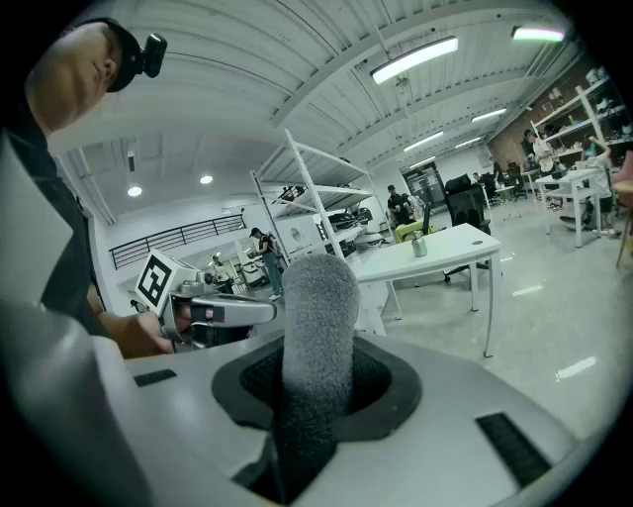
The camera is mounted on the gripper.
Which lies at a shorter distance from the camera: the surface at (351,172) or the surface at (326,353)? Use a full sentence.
Of the surface at (351,172) and the surface at (326,353), the camera is closer to the surface at (326,353).
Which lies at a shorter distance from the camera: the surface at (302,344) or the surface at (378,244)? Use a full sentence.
Of the surface at (302,344) and the surface at (378,244), the camera is closer to the surface at (302,344).
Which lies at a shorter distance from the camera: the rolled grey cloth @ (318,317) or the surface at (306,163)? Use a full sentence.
Of the rolled grey cloth @ (318,317) and the surface at (306,163), the camera is closer to the rolled grey cloth @ (318,317).
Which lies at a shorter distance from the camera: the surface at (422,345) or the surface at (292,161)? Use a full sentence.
Of the surface at (422,345) and the surface at (292,161), the camera is closer to the surface at (422,345).
